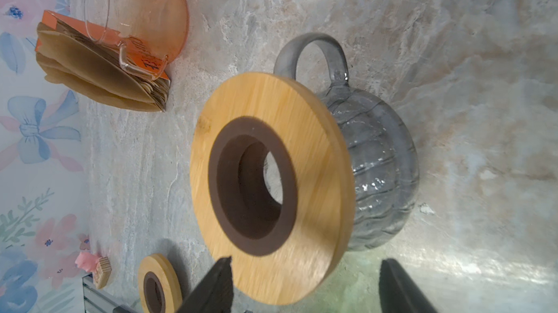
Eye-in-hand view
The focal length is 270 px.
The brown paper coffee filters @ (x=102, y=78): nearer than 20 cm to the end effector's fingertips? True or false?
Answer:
false
